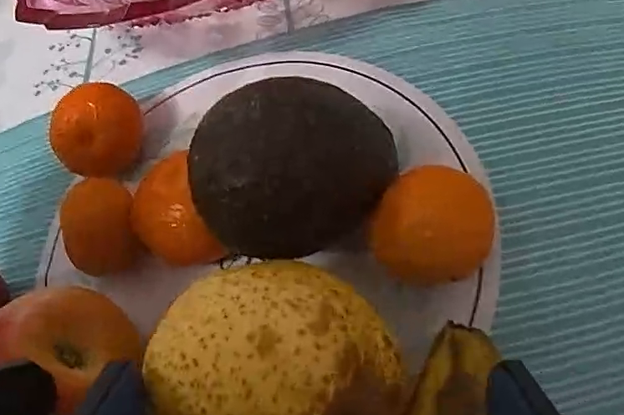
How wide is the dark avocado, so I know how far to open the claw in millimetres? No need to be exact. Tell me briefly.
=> The dark avocado: about 61 millimeters.
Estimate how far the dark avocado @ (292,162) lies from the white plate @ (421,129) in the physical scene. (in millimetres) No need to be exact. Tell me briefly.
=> ~86 millimeters
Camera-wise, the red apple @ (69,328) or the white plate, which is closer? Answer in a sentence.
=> The red apple is the nearer one.
